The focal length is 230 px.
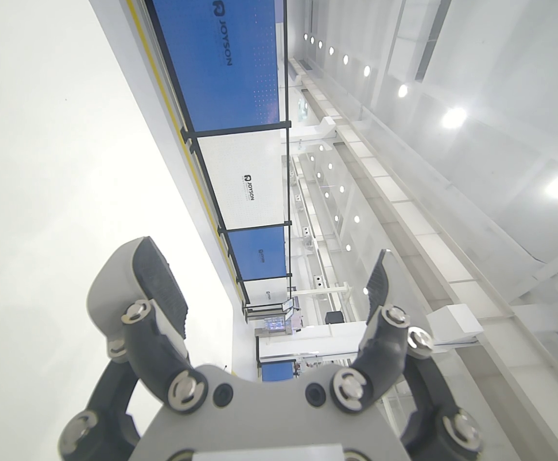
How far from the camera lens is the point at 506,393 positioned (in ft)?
10.190

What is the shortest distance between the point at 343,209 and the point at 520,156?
3876 mm

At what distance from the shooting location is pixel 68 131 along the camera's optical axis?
0.778ft

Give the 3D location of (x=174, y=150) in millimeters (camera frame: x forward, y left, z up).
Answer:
(1992, 967, 735)

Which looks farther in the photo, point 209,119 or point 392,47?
point 392,47

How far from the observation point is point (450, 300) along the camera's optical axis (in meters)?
4.007

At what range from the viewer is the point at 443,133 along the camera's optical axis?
4002mm

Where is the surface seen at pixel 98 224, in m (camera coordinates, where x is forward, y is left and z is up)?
(0.264, 0.226, 0.007)

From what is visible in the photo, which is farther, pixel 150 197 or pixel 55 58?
pixel 150 197

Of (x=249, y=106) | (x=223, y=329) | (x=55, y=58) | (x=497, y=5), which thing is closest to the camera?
(x=55, y=58)

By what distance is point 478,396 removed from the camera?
3.357 m

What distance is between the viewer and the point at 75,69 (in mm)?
257

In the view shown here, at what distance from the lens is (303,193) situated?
755.5 cm

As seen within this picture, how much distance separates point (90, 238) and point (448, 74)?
205.98 inches

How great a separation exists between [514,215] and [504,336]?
1.744 metres

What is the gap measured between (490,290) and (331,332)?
2753mm

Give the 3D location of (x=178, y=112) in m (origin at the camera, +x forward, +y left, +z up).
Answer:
(2.117, 0.978, 1.142)

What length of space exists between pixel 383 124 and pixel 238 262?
4.720 meters

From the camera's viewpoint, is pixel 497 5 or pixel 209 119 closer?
pixel 209 119

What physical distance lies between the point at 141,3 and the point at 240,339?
3.949 meters

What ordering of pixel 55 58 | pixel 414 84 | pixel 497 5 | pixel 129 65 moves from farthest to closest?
pixel 414 84
pixel 497 5
pixel 129 65
pixel 55 58

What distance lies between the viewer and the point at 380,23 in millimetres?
4981

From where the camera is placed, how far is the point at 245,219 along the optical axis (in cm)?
284.6
